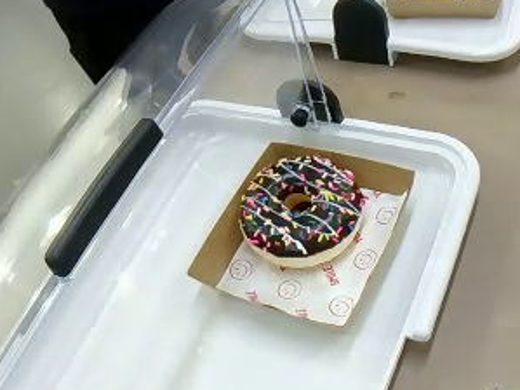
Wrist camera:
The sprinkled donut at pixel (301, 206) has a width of 3.5 inches.
